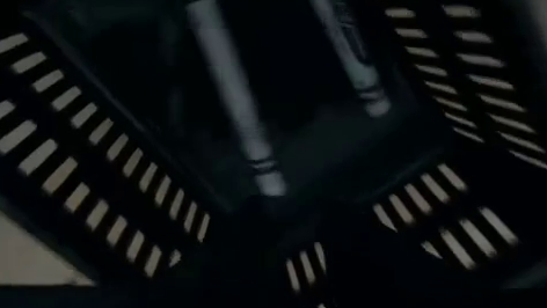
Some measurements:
Q1. Figure out whether the spot at (x=114, y=20) or the spot at (x=16, y=241) is nearer the camera.
(a) the spot at (x=16, y=241) (b) the spot at (x=114, y=20)
A1. b

Q2. Camera distance of the black tray at (x=63, y=156)?
(a) 2.0 in (b) 7.7 in (c) 1.0 in (d) 3.9 in
A2. d

Q3. Find the depth of the spot at (x=475, y=56).
(a) 14.3 in (b) 9.0 in (c) 5.6 in (d) 3.5 in
A3. d

Q4. What's the range from the camera to the spot at (x=13, y=107)?
(a) 7.1 in (b) 3.7 in
A4. b

Q5. how far away is the spot at (x=301, y=170) from the camera in this shot
(a) 5.5 in (b) 1.6 in (c) 3.0 in (d) 10.2 in
A5. a

Q6. i need the depth for the spot at (x=330, y=35)
(a) 4.7 in (b) 2.8 in
A6. a

Q7. I'm checking: the spot at (x=340, y=140) further than 7 in from the camera?
(a) No (b) Yes
A7. a

